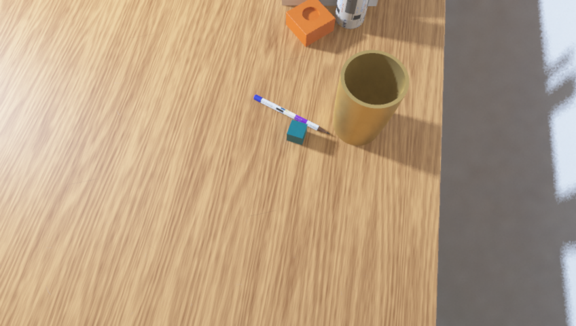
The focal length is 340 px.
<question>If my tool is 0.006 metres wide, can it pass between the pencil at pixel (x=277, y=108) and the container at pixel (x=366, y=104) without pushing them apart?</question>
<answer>Yes</answer>
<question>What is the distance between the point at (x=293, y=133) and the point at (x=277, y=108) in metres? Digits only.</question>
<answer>0.062</answer>
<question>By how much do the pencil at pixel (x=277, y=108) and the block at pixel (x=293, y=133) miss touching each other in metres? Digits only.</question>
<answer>0.007</answer>
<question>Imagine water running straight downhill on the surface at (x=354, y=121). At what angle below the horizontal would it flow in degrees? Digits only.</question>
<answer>88</answer>
